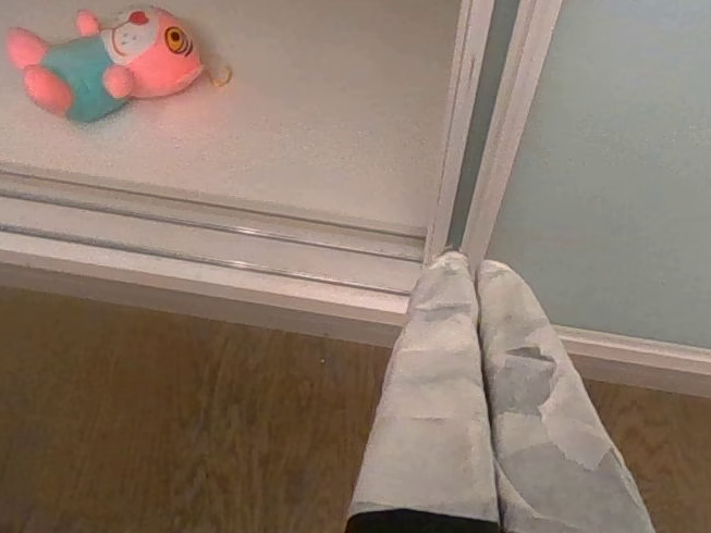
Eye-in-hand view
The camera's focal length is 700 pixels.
> Looking at this photo, is the spot at x=646, y=237 or the spot at x=634, y=409 farther from where the picture was taken?
the spot at x=634, y=409
> between the spot at x=656, y=407 and the spot at x=481, y=52 which is further from camera
the spot at x=656, y=407
> Tell me the distance from the viewpoint to the spot at x=351, y=426. Report lengths in metres.
0.704 m
> How far does the camera sit from the spot at x=241, y=387? Report lengths in metres.
0.723 m
> The spot at x=351, y=426 to the spot at x=646, y=237, how far? Report lengths in metres.
0.343 m
> Tell me how far it is between the spot at x=656, y=407 and the spot at x=323, y=437. Report lengths in metres.
0.349 m
> Give me the depth of the spot at x=323, y=437. Report lengths in metres.
0.697 m
> how far between the spot at x=481, y=52 and the spot at x=241, y=387
Report lengths in metres.
0.425 m
